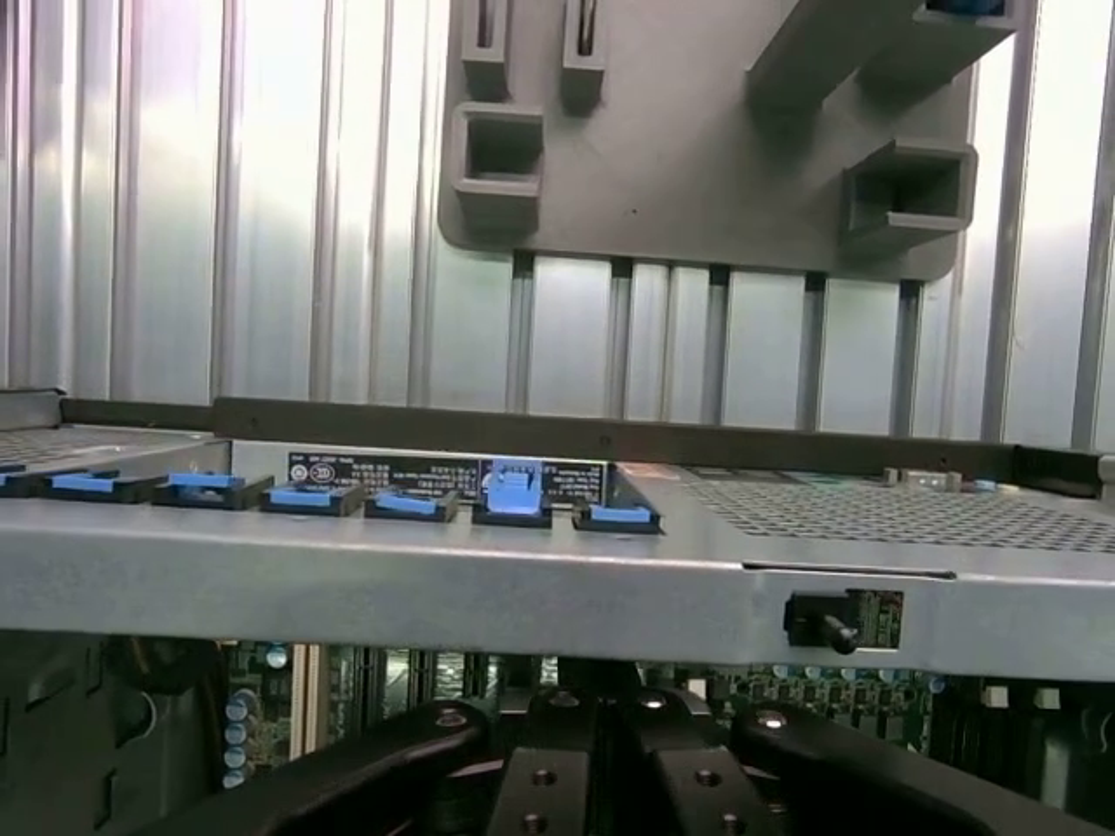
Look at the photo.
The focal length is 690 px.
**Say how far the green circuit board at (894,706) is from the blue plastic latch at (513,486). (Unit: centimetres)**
I'd say 21.3 cm.

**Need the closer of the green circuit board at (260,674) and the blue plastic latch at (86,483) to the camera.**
The blue plastic latch is closer to the camera.

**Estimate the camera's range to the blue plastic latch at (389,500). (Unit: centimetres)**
Estimated at 13.1 cm.

